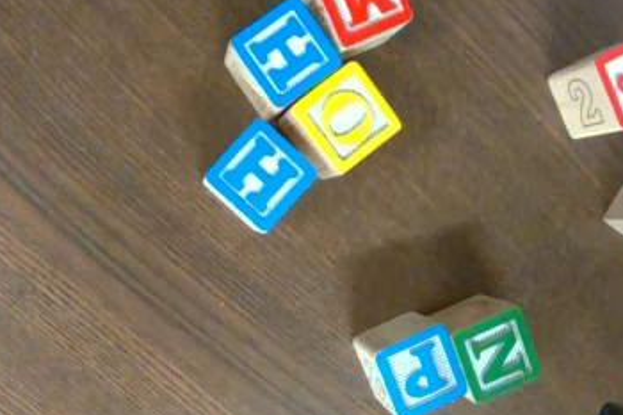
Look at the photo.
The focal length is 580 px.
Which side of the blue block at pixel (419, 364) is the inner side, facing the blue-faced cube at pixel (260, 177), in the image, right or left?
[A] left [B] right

A

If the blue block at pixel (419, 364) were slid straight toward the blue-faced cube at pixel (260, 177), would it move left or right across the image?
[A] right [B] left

B

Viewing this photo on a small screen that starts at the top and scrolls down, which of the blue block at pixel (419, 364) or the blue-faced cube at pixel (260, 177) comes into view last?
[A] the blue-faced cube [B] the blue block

B

